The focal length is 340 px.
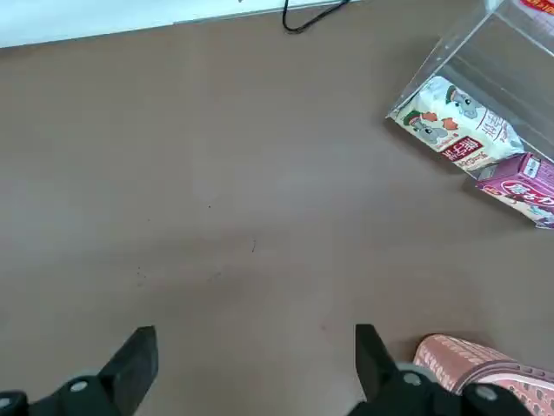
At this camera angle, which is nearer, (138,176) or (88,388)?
(88,388)

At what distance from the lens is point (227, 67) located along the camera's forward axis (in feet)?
1.812

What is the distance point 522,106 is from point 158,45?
1.803 feet

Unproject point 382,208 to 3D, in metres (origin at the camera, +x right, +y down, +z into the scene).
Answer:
(0.174, 0.001, 0.558)

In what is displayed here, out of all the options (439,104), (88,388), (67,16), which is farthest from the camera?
(67,16)

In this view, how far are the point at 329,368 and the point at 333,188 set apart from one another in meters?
0.304

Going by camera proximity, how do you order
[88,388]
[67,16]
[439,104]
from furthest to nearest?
[67,16] > [439,104] > [88,388]

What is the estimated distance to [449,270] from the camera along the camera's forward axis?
56.1 centimetres

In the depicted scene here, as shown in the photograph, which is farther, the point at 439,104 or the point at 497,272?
the point at 497,272

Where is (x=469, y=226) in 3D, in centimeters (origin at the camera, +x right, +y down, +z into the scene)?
(32.2, 3.1, 55.9)

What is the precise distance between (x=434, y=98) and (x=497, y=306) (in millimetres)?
372

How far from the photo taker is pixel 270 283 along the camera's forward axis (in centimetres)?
56.1

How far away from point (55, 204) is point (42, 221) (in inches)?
1.40

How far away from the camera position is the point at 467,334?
56.4cm

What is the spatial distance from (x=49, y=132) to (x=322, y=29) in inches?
19.01

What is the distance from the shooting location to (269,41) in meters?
0.551

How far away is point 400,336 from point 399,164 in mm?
289

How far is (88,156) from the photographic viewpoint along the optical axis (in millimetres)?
557

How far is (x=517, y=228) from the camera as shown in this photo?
56.0cm

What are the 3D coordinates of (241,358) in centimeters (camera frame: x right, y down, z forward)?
(-6.0, 25.3, 56.4)

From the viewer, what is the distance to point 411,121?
1.625 feet

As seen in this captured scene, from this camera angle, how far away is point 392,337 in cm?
56.4

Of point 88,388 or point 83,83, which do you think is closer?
point 88,388
